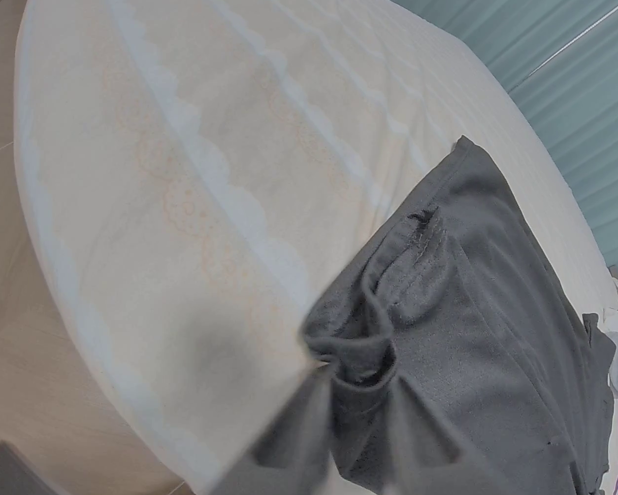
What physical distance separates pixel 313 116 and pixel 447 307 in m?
0.143

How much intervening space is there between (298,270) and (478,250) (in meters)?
0.142

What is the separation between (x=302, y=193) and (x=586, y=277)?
2.268 ft

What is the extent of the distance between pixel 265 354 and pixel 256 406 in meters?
0.019

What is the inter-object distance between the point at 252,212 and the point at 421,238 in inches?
3.75

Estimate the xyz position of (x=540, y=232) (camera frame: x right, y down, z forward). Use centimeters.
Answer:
(33.9, -2.0, 27.9)

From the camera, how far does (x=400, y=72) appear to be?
0.244 m

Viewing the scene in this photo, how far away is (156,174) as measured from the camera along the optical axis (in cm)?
10.0

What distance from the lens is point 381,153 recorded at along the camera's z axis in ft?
0.545

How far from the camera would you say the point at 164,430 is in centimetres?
7.8

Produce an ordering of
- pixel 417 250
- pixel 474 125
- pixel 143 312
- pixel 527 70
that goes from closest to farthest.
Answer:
1. pixel 143 312
2. pixel 417 250
3. pixel 474 125
4. pixel 527 70

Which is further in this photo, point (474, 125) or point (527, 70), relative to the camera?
point (527, 70)

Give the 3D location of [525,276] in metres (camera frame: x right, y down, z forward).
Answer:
(0.207, 0.030, 0.192)

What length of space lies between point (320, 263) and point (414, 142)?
14.7cm

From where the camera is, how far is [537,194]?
347 millimetres

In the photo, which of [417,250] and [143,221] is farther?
[417,250]

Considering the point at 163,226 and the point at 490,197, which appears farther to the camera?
the point at 490,197

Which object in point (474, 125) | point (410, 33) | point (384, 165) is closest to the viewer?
point (384, 165)

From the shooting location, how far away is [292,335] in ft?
0.325

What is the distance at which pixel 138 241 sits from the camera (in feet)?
0.296

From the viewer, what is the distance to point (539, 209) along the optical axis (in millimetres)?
318

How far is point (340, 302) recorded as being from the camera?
10.7cm

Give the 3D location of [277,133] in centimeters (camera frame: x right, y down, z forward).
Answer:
(-1.9, -6.2, 13.4)
